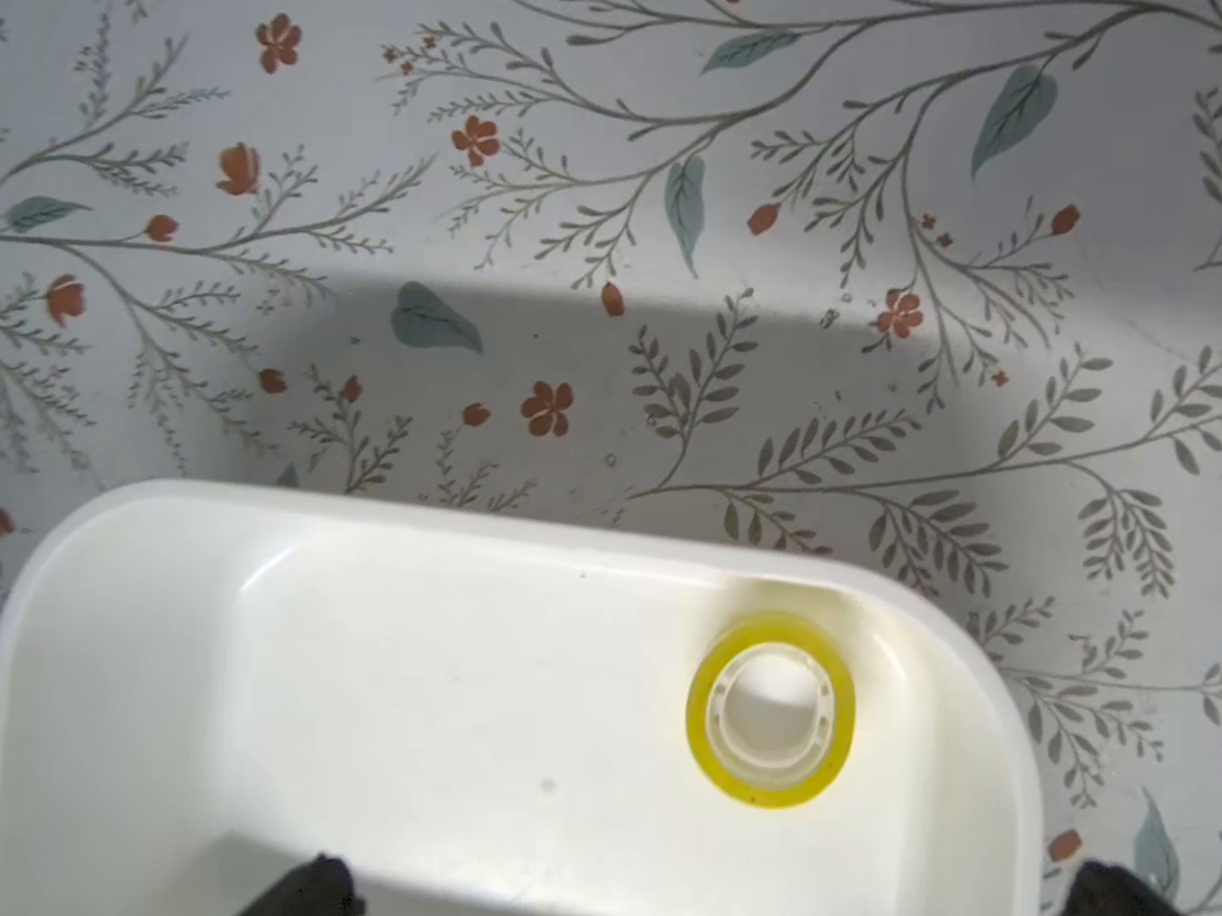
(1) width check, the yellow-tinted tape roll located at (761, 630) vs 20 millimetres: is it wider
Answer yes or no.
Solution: Yes
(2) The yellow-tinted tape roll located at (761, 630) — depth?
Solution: 8.1 inches
